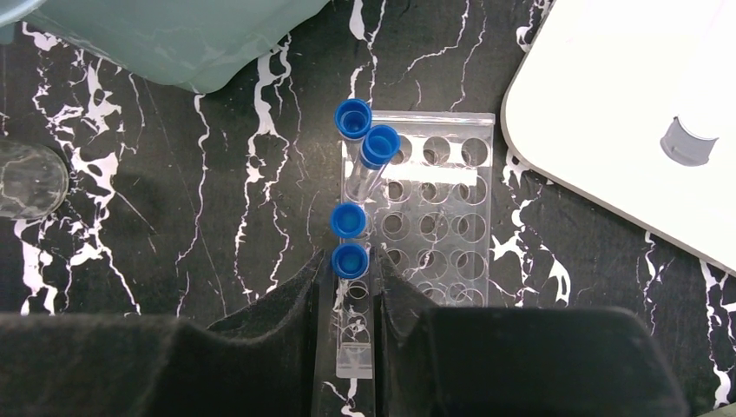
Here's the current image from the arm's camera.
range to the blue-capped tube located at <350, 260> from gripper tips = 0.012 m.
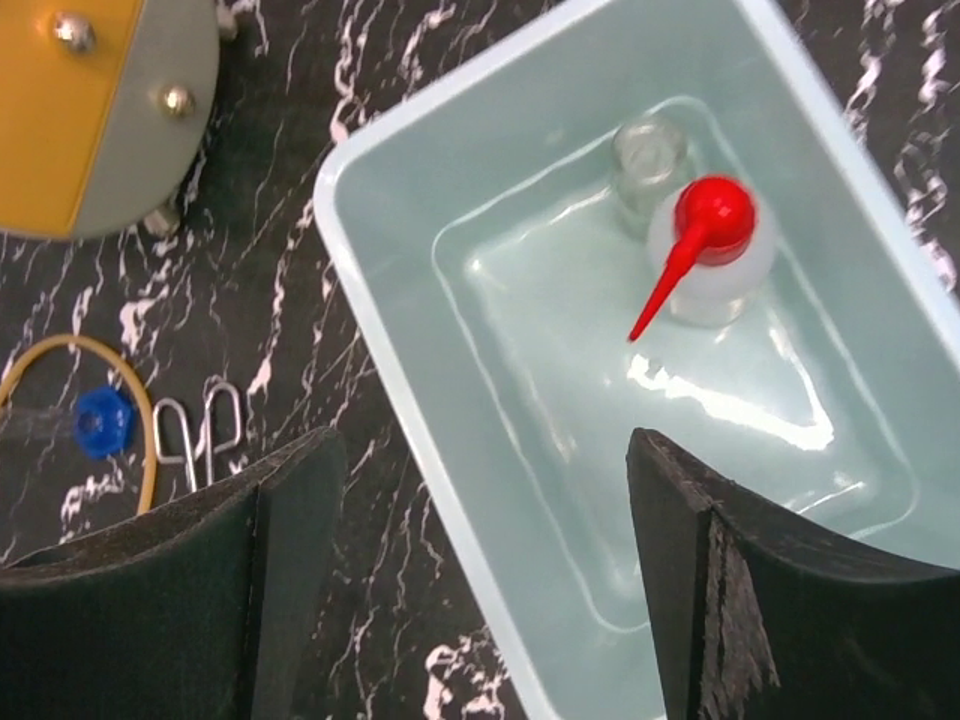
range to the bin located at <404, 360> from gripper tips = 0.148 m.
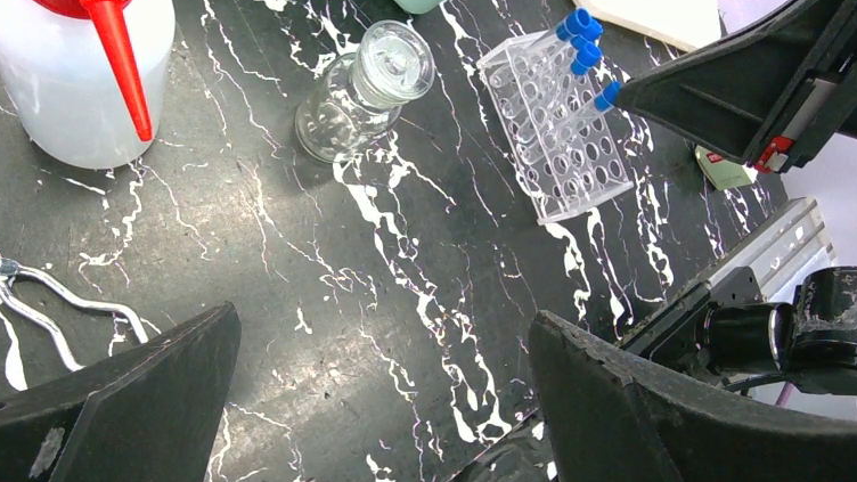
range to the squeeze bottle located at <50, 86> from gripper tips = 0.133 m.
